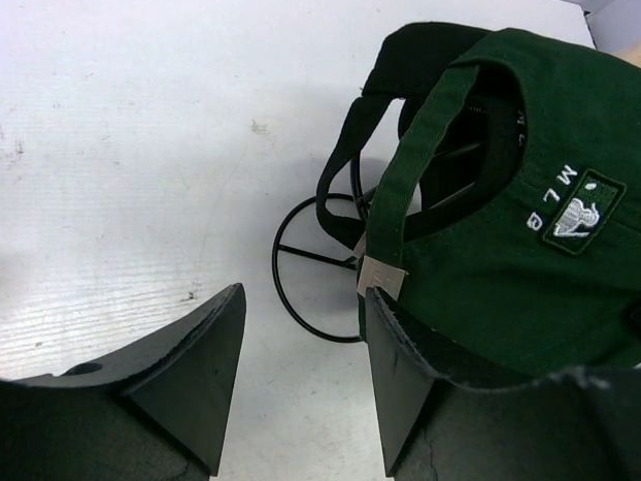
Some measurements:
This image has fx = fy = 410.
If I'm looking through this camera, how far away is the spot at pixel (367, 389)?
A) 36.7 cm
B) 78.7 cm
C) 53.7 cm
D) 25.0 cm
A
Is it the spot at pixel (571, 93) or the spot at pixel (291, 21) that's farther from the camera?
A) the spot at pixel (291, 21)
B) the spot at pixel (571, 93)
A
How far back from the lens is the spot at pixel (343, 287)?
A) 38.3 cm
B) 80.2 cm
A
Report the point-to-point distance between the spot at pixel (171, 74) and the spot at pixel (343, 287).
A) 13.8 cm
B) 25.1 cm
B
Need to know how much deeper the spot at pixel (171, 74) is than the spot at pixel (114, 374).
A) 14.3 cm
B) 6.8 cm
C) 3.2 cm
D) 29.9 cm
D
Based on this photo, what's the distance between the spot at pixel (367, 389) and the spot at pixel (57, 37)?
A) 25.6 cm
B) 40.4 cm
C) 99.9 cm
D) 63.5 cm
B
